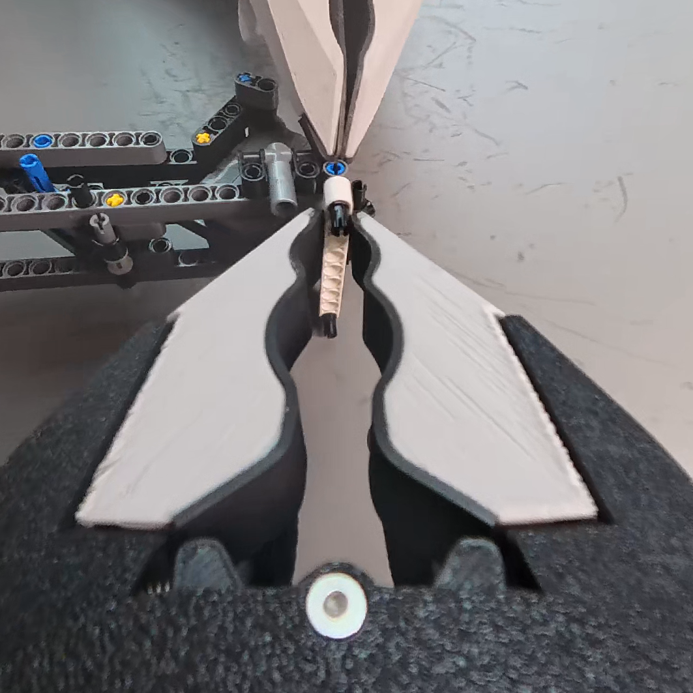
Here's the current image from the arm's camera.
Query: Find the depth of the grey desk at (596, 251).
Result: 20.6 centimetres
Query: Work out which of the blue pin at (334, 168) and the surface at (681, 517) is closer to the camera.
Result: the surface at (681, 517)
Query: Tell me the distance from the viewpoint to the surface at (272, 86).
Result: 16.5 centimetres
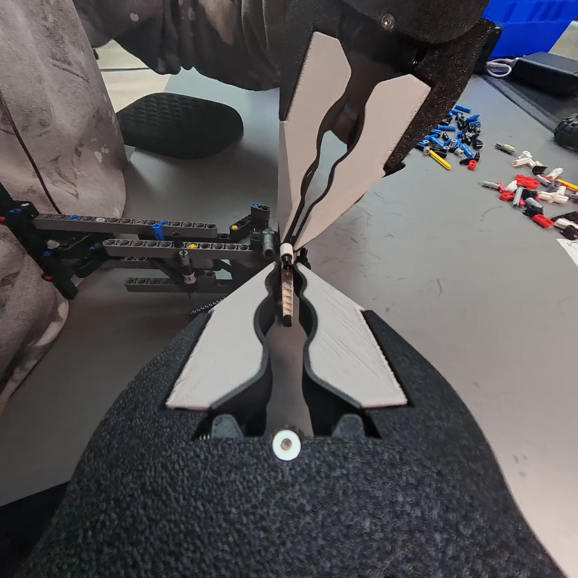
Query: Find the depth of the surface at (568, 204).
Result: 26.1 centimetres
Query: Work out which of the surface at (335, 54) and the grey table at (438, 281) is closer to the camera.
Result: the surface at (335, 54)
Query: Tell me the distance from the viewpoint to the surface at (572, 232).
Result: 23.0 centimetres
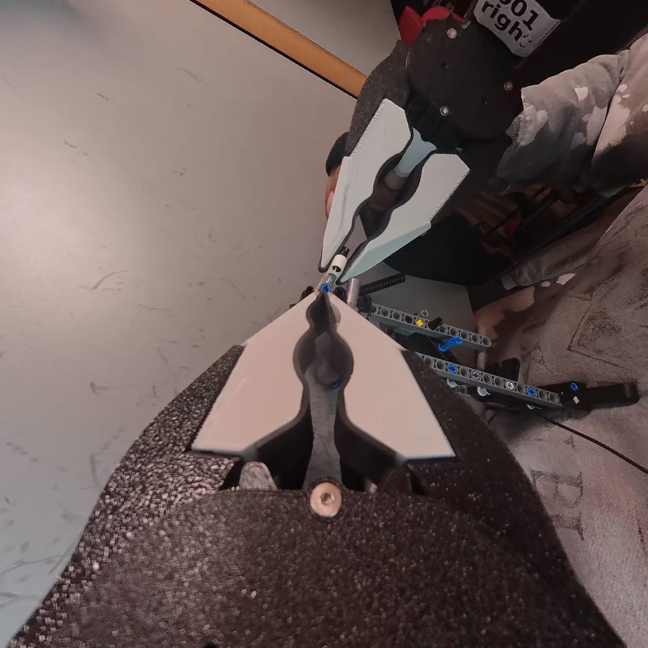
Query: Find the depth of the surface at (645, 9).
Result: 61.6 centimetres
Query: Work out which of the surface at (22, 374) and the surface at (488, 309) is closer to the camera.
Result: the surface at (22, 374)
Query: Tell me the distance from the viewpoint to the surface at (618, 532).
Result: 14.2 centimetres
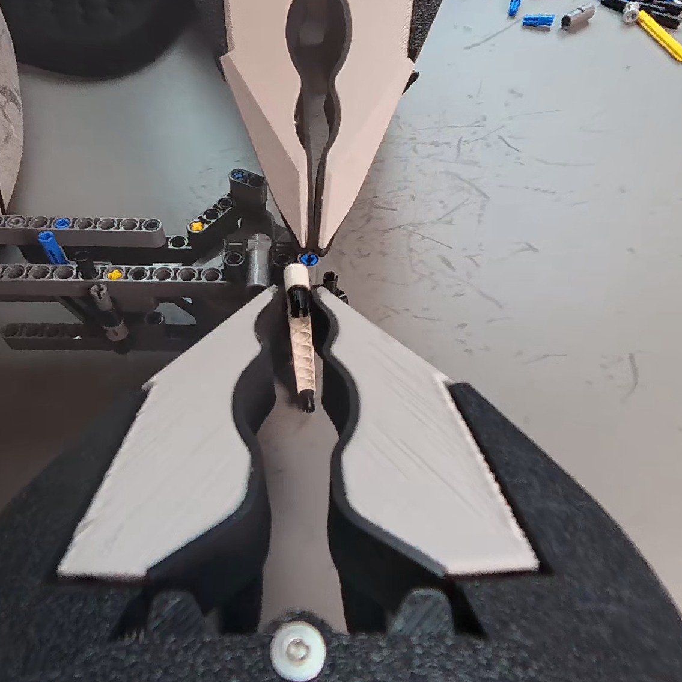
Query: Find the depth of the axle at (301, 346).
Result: 14.7 centimetres
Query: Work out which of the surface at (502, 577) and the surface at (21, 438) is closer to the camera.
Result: the surface at (502, 577)
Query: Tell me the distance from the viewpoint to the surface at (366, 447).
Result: 8.2 centimetres
